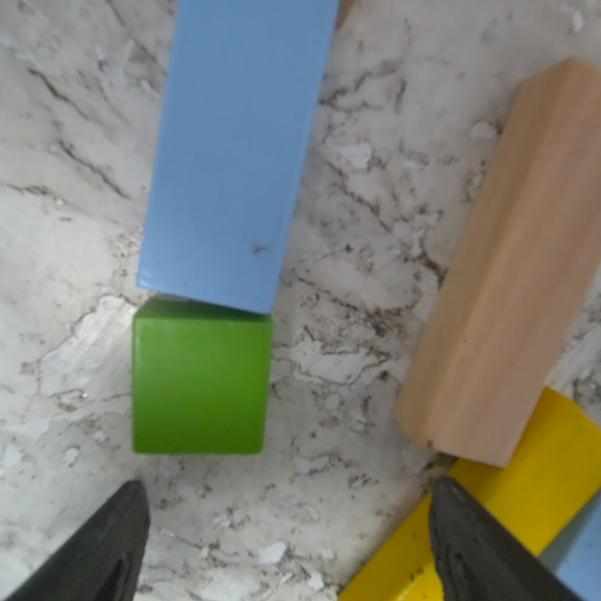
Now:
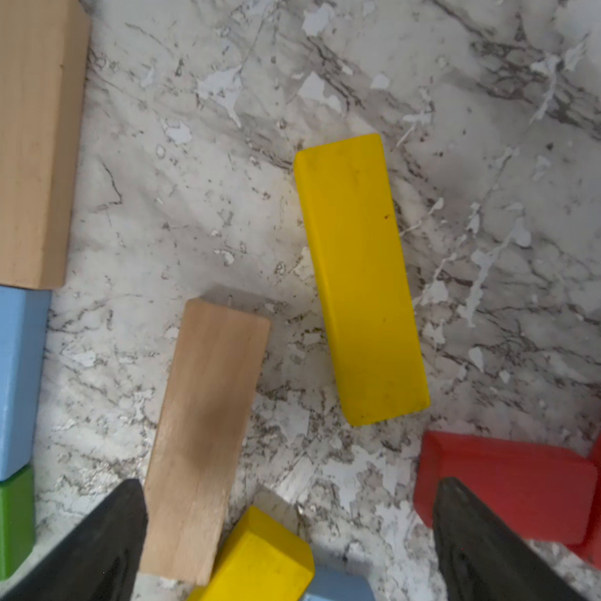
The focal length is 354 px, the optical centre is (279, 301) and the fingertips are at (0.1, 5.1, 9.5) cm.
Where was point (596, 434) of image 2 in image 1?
out of view
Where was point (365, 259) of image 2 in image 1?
out of view
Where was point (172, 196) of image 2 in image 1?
out of view
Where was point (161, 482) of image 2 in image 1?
[482, 331]
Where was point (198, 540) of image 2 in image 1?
[509, 412]
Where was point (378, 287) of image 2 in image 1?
out of view
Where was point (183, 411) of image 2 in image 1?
[533, 230]
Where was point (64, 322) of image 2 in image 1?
[335, 91]
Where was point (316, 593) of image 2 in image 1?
out of view
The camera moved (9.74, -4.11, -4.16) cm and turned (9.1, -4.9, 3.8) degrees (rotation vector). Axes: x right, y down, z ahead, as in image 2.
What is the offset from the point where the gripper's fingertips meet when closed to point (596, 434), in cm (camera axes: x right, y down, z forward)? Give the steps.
Same point in image 1: out of view, so can't triangulate
Estimated depth ≈ 14.6 cm
Right of the camera ≈ 13.1 cm
Down from the camera ≈ 5.2 cm
From the fingertips = (right, down, depth) - fingertips = (13.1, 5.2, 14.6) - (0.1, 5.1, 9.5) = (13.0, 0.1, 5.1) cm
Between the fingers? no
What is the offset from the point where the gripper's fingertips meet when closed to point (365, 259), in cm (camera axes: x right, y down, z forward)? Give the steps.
Same point in image 1: out of view, so can't triangulate
Estimated depth ≈ 12.1 cm
Right of the camera = (x - centre x) * depth / focal length = (365 - 279) * 12.1 / 354 = 2.9 cm
Down from the camera = (y - centre y) * depth / focal length = (259 - 301) * 12.1 / 354 = -1.4 cm
From the fingertips = (right, down, depth) - fingertips = (2.9, -1.4, 12.1) - (0.1, 5.1, 9.5) = (2.8, -6.5, 2.6) cm
Between the fingers? no
